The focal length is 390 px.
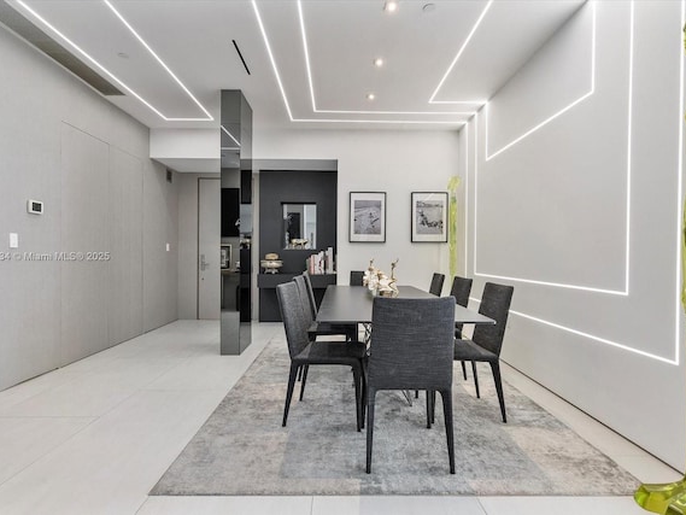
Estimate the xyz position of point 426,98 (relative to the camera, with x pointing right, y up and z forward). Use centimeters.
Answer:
(103, 197, 484)

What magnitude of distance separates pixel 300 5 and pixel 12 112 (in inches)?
109

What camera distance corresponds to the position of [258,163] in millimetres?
6454

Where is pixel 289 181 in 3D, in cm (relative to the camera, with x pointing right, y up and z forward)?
(-93, 133, 684)

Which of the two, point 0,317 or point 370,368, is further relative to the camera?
point 0,317

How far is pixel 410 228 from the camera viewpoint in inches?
244

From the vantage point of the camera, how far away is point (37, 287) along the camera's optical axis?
3.79 metres

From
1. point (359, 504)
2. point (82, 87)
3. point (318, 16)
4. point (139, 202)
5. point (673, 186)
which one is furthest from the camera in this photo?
point (139, 202)

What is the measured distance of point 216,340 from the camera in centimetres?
549

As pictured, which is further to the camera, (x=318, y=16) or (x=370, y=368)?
(x=318, y=16)

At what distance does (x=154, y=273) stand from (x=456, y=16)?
5.54m

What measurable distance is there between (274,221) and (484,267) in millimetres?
3624

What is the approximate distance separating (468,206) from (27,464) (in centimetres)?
528

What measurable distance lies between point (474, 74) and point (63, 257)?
4829 mm

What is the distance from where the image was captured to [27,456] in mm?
2274

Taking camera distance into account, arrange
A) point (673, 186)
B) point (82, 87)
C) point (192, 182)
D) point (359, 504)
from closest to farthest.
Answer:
point (359, 504), point (673, 186), point (82, 87), point (192, 182)

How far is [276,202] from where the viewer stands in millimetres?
6838

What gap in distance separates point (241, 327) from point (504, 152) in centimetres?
370

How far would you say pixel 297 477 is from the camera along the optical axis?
2061mm

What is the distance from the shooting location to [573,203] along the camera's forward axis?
3122mm

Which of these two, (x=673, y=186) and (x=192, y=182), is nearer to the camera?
(x=673, y=186)

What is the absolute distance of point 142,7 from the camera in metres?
3.06

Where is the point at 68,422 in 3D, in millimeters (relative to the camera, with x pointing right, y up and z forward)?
(-1935, -1163, 2739)
